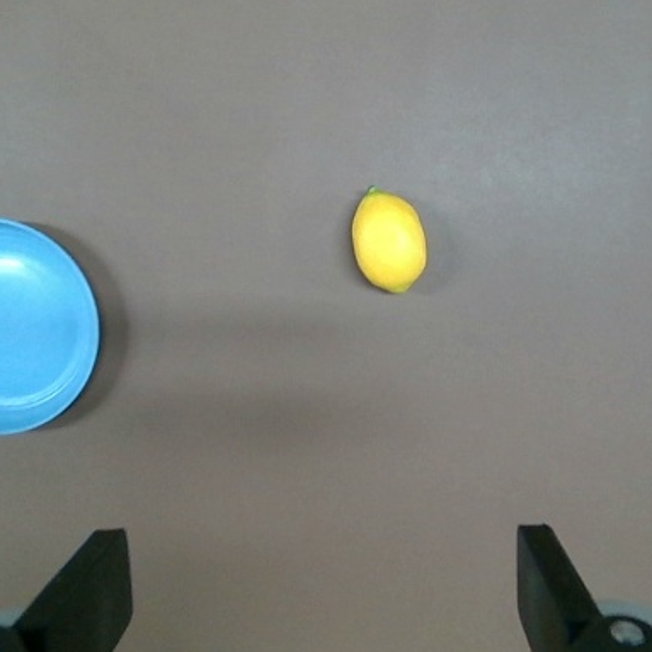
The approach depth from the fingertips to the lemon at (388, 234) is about 38.3 cm.
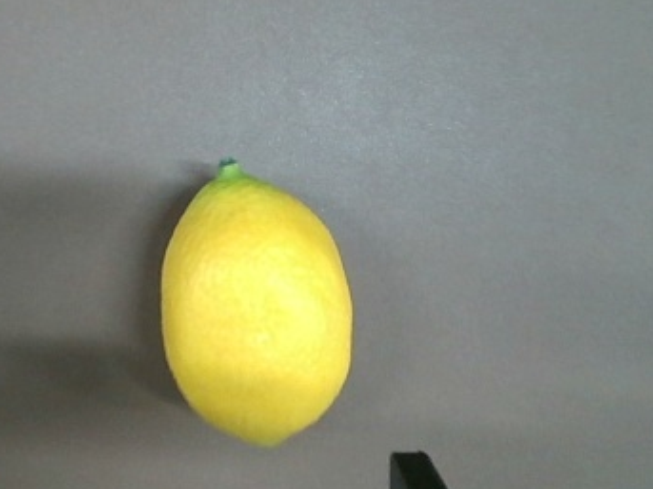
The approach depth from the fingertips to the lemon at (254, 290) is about 4.9 cm.
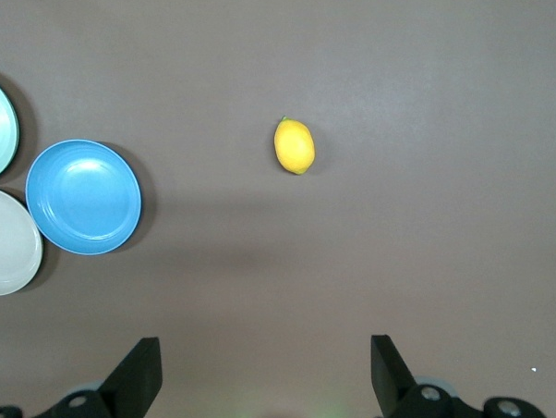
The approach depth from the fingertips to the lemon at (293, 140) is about 38.9 cm.
